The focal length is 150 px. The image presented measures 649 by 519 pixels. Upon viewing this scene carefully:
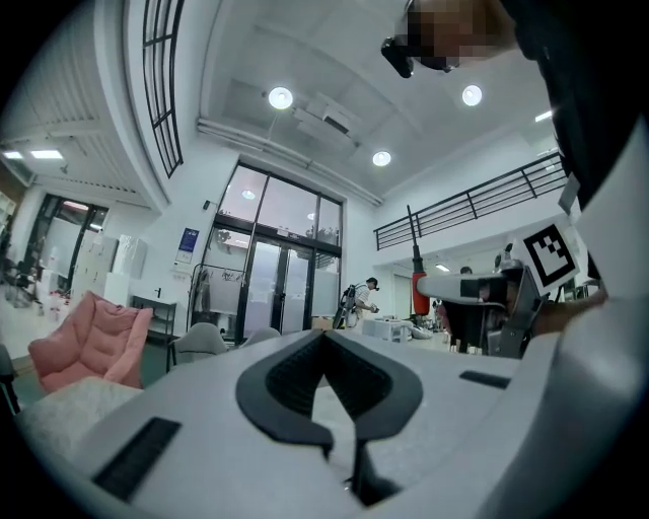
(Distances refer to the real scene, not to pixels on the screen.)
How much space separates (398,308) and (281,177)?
232.35 inches

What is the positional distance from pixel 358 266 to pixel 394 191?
3.032 metres

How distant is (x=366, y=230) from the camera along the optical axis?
16.928 feet

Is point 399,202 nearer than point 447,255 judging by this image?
No

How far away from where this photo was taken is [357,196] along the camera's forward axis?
5156 millimetres

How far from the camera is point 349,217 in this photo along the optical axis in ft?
15.744

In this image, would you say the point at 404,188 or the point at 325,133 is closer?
the point at 325,133

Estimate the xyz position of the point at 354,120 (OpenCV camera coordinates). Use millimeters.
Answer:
(764, -3383, 2989)

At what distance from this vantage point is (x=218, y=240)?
9.516ft

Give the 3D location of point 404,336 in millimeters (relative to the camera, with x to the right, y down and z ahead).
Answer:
(2246, 2199, 3706)

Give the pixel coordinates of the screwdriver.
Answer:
(418, 297)

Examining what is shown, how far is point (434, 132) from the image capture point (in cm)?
301.4

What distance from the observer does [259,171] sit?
367.1 cm

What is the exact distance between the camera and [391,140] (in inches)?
143.10

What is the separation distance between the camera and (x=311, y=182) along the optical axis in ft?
14.031

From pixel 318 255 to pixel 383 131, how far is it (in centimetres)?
406.1

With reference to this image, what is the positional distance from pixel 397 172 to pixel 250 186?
15.201ft
